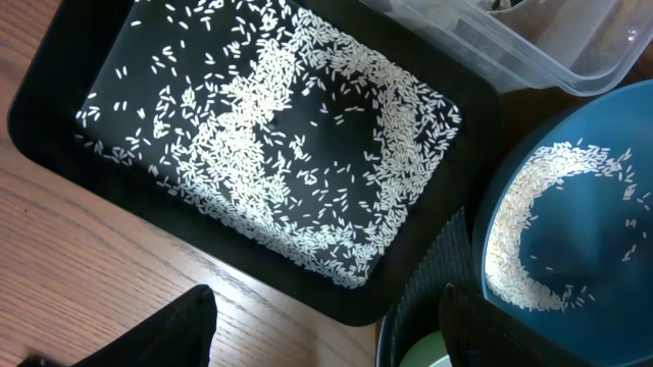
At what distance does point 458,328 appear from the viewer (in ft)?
0.28

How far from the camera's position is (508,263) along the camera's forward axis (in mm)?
255

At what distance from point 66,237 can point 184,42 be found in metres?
0.17

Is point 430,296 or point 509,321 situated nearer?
point 509,321

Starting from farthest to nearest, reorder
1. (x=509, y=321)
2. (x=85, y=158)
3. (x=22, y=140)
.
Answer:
(x=85, y=158)
(x=22, y=140)
(x=509, y=321)

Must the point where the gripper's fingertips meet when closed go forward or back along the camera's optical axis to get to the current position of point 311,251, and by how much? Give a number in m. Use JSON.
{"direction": "forward", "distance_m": 0.163}

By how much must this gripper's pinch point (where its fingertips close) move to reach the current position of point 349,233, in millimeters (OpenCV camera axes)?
(16, 5, 163)

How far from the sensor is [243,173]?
248mm

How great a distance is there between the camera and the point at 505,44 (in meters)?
0.16

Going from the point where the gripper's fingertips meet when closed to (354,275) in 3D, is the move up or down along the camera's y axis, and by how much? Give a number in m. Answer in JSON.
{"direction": "down", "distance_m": 0.039}

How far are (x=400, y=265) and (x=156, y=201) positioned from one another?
18.7 cm

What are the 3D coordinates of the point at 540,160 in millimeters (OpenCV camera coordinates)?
(154, -17, 241)

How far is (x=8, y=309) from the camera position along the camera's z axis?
0.830 feet

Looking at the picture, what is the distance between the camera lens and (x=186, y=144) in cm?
24.3

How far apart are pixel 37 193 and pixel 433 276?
310 mm

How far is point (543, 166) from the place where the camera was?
24.2 centimetres

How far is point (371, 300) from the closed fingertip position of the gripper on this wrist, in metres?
0.17

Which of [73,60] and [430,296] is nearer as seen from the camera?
[73,60]

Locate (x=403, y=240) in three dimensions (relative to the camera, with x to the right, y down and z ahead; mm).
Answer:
(57, 43, 258)

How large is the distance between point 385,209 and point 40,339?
0.29 meters

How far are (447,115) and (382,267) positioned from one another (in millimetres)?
127

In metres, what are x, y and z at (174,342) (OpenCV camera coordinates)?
(-0.034, 0.035, 0.073)

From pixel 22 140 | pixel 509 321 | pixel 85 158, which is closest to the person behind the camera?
pixel 509 321

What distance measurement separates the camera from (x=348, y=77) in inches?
9.59

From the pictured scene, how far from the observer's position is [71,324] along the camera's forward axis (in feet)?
0.84

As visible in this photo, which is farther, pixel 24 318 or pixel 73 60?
pixel 24 318

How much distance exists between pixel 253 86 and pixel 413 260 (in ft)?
0.57
